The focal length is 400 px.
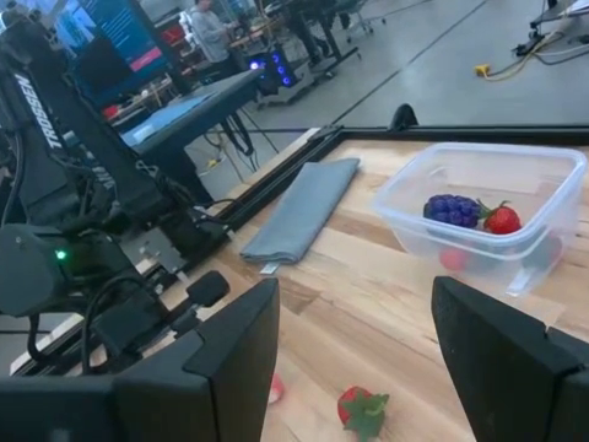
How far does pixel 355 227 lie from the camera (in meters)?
0.552

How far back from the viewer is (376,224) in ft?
1.757

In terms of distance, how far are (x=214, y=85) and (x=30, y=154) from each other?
0.995 m

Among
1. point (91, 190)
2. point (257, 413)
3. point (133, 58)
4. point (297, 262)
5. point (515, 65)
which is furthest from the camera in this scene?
point (515, 65)

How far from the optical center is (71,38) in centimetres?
107.8

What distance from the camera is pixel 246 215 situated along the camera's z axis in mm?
740

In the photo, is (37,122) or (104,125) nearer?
(37,122)

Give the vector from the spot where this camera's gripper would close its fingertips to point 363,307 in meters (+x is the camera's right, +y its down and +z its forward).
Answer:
(0.057, 0.074, 0.317)

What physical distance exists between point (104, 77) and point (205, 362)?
4.075 ft

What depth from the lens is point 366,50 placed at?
4943 mm

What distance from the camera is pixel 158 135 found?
1056 mm

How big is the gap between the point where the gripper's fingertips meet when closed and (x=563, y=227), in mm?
296

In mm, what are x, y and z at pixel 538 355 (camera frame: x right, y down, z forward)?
(39, 21, 61)

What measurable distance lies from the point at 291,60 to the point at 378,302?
16.346 feet

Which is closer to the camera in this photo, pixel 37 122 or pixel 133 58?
pixel 37 122

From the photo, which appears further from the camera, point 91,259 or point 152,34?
point 152,34

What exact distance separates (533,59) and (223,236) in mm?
2902

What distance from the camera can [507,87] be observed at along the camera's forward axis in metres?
2.549

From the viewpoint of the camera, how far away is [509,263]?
0.311 metres

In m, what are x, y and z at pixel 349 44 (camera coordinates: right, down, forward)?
(0.708, -2.260, 5.098)

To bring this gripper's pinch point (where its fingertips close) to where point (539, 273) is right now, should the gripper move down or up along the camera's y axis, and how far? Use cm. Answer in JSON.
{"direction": "down", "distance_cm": 2.6}

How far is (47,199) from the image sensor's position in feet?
1.413

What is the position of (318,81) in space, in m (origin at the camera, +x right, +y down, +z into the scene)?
(0.294, -1.667, 4.785)

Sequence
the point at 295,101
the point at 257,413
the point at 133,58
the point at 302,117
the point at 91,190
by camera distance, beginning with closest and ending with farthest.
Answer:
the point at 257,413 < the point at 91,190 < the point at 133,58 < the point at 302,117 < the point at 295,101

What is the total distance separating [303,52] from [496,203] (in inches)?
196.63

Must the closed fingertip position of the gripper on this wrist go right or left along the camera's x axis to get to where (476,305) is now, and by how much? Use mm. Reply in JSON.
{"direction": "right", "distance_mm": 21}

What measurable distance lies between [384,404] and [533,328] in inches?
10.95
